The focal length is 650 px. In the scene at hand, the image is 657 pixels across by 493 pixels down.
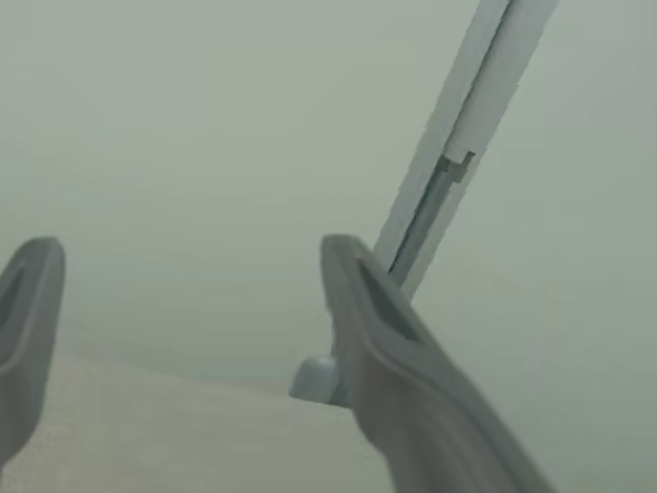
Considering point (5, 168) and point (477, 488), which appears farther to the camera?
point (5, 168)

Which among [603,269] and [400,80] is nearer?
[400,80]

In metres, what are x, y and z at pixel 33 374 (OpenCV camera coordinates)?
(-0.038, 0.017, 0.081)

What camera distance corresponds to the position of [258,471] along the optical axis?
349 millimetres

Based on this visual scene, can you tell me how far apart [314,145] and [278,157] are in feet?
0.093

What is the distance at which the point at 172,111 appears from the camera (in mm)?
450

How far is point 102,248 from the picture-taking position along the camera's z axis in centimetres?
48.5

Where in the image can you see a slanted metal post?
(510, 8)

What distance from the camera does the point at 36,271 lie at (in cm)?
9.0

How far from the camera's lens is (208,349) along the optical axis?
0.550 metres

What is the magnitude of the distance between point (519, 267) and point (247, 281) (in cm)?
23.5

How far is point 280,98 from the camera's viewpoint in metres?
0.467

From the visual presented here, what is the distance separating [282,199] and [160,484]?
0.821 ft

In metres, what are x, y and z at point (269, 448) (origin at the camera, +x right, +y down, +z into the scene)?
(-0.034, 0.113, 0.371)

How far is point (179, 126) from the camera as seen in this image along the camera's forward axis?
457 millimetres

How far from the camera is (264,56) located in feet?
1.476
